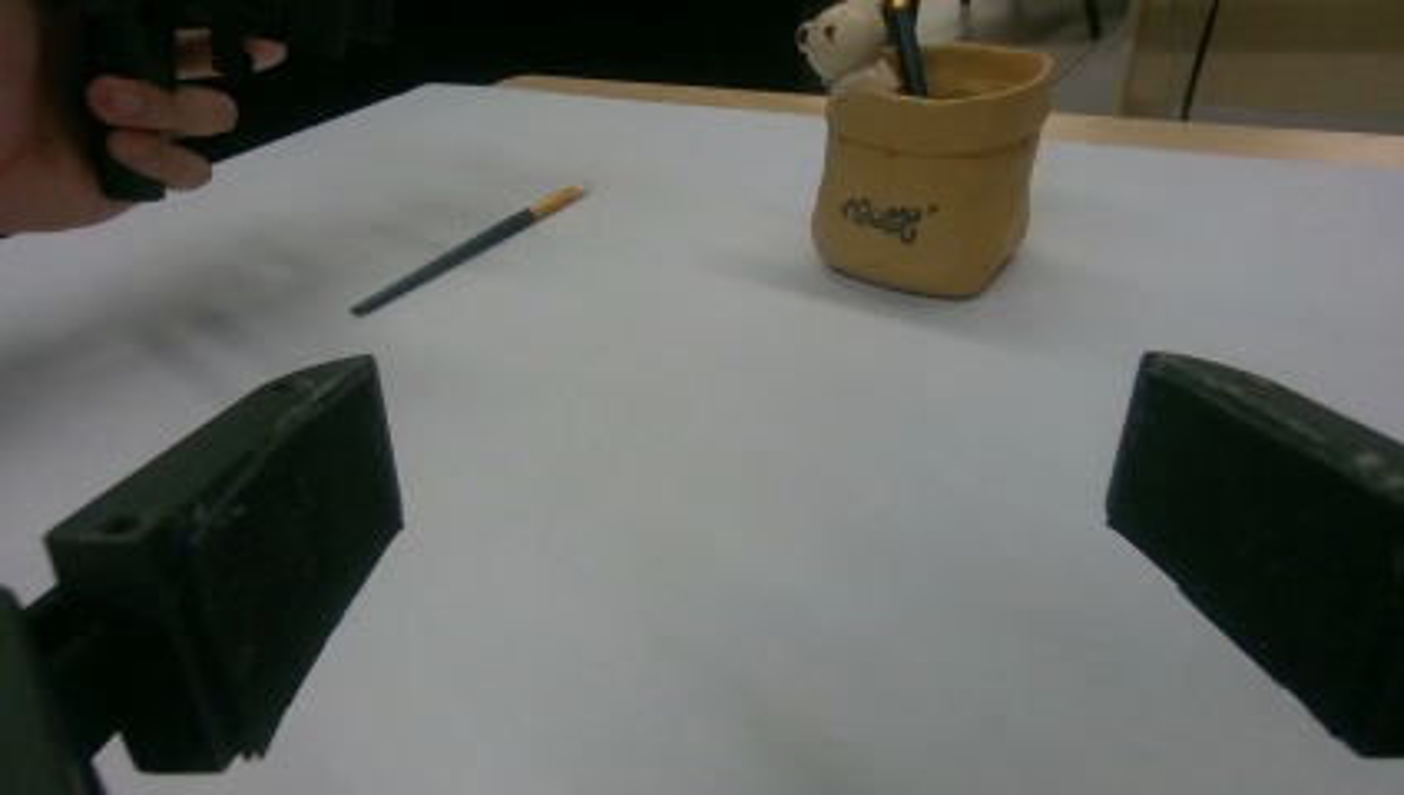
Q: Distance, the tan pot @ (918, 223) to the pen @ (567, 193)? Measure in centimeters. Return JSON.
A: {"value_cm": 22}
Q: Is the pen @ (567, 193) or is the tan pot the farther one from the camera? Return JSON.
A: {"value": "pen"}
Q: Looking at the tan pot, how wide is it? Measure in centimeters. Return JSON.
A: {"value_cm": 7}
